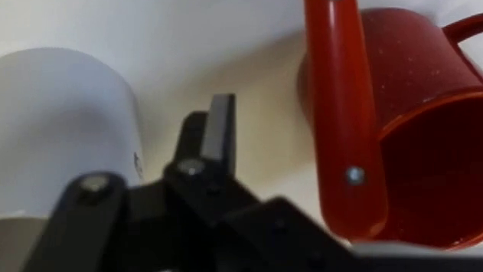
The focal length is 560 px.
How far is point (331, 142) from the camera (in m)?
0.139
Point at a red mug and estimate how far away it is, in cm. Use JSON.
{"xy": [455, 198], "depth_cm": 25.6}
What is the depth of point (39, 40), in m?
0.243
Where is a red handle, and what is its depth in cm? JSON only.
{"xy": [345, 123], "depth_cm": 13.8}
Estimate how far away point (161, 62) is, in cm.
25.9
